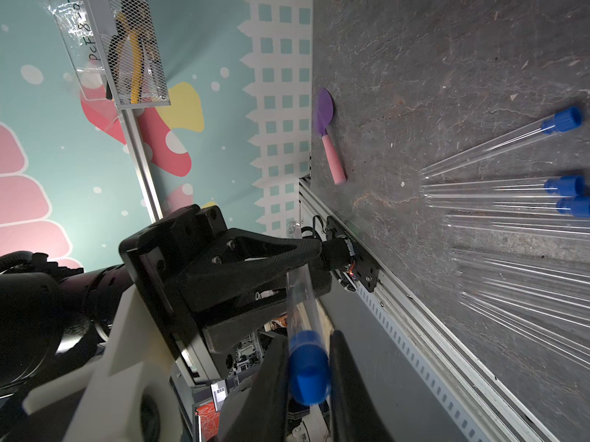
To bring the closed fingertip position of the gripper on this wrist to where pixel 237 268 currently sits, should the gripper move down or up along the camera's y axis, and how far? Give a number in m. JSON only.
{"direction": "up", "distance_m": 0.023}

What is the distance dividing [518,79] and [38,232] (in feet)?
2.95

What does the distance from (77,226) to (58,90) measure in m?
0.29

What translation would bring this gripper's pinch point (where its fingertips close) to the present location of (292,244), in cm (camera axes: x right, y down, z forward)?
(-0.6, -3.4, 6.7)

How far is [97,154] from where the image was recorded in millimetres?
575

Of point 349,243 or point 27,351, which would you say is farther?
point 349,243

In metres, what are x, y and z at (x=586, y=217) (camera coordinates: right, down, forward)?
(0.234, -0.002, 0.187)

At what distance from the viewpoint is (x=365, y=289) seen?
0.53 metres

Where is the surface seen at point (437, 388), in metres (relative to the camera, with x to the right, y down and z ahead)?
(0.222, 0.243, 0.382)

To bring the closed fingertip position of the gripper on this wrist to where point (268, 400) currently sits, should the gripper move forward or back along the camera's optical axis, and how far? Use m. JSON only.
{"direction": "back", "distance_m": 0.026}

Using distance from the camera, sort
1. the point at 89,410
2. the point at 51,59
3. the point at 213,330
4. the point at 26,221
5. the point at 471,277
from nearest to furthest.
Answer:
the point at 89,410
the point at 213,330
the point at 471,277
the point at 51,59
the point at 26,221

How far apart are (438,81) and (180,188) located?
618mm

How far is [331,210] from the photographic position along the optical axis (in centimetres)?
61.9

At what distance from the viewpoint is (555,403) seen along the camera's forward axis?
23.5 cm

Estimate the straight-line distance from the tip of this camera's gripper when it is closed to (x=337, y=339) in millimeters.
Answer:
15

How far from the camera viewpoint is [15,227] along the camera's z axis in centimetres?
58.6

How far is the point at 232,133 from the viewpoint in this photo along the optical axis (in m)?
0.66

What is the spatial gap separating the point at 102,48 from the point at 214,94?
243 mm

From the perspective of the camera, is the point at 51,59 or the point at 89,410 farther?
the point at 51,59

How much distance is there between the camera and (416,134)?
32.8cm

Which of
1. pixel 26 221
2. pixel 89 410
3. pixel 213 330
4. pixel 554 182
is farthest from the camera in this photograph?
pixel 26 221

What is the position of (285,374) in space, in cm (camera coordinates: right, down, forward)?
(-0.3, 4.6, 8.0)

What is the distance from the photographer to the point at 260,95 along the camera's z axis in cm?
64.0

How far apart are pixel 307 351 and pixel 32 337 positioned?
165 millimetres

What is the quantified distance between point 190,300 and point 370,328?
0.49 meters

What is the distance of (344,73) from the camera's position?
456 mm

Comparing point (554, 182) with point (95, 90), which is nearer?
point (554, 182)
